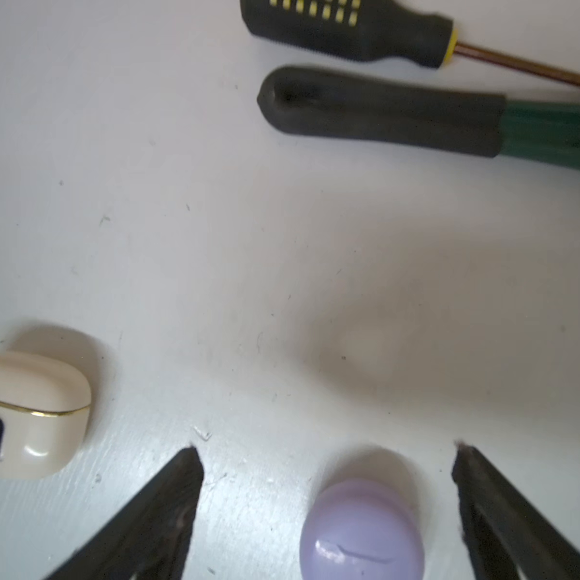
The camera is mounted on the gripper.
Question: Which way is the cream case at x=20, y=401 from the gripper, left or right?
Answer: left

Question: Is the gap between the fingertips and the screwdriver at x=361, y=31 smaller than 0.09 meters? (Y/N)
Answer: N

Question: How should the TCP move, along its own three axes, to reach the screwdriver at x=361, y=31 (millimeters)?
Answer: 16 right / 113 up / 102 forward

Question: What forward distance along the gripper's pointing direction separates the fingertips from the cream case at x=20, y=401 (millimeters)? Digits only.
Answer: 34

